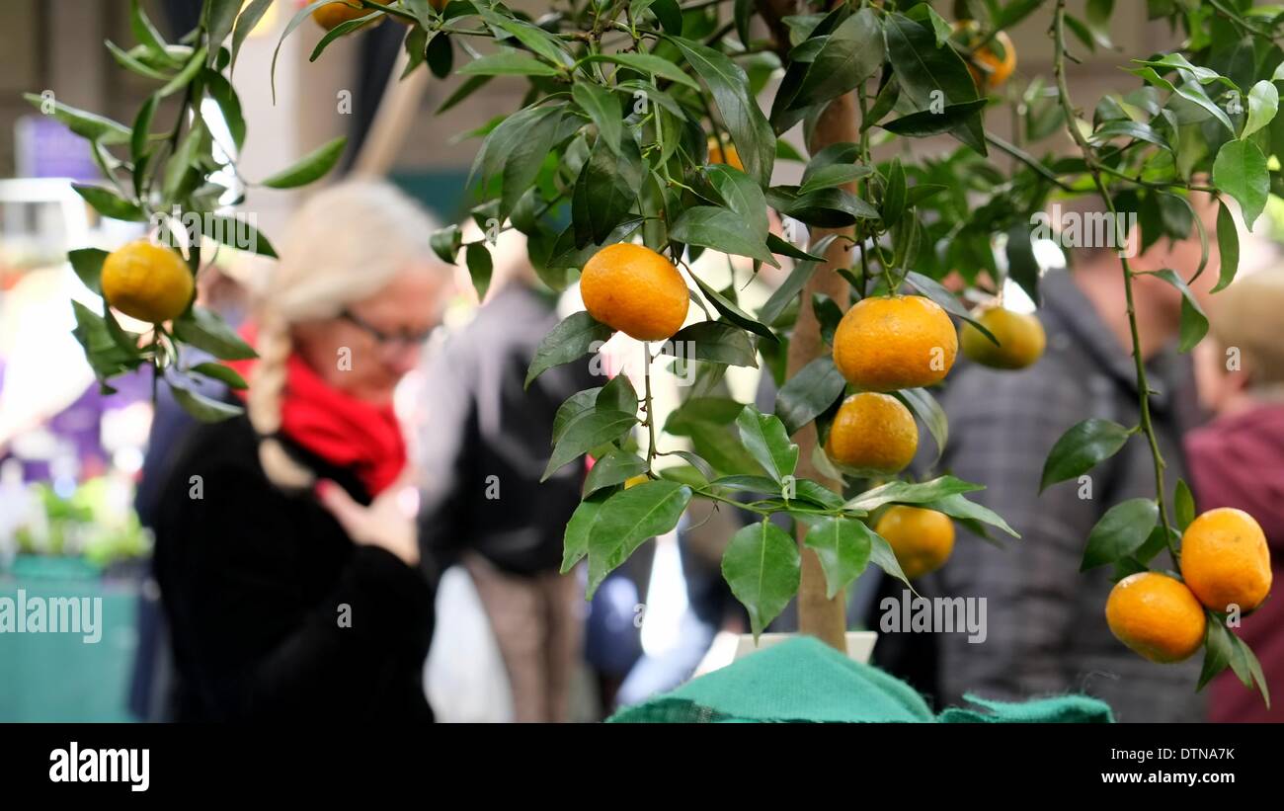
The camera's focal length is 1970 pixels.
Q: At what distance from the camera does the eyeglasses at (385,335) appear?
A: 2.062 metres
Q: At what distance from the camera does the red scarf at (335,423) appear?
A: 1.961 metres
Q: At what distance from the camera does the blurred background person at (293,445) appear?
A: 1.938 metres
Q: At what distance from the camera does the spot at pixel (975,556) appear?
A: 1.893 metres
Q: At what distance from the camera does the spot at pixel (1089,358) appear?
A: 1.924 metres
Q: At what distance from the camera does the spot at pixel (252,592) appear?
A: 1.861 metres
